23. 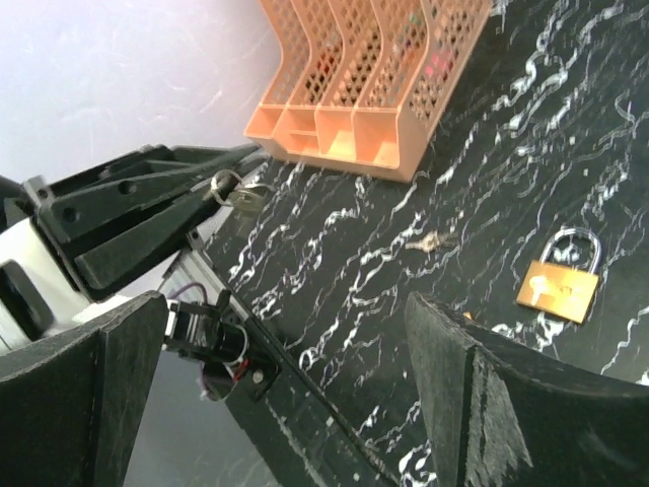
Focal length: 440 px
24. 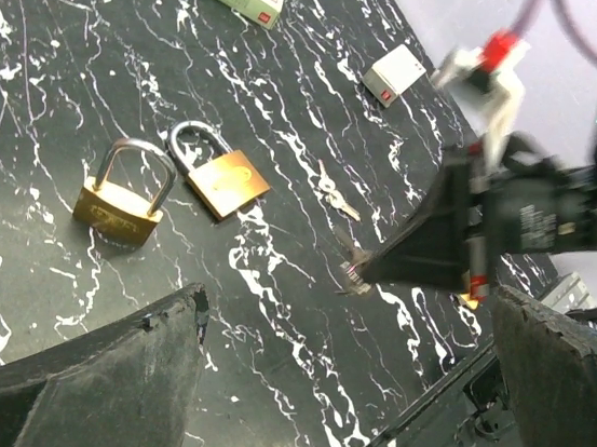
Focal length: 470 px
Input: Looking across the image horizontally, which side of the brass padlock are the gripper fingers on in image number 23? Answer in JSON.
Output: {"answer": "left"}
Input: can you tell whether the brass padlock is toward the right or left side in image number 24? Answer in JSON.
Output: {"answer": "left"}
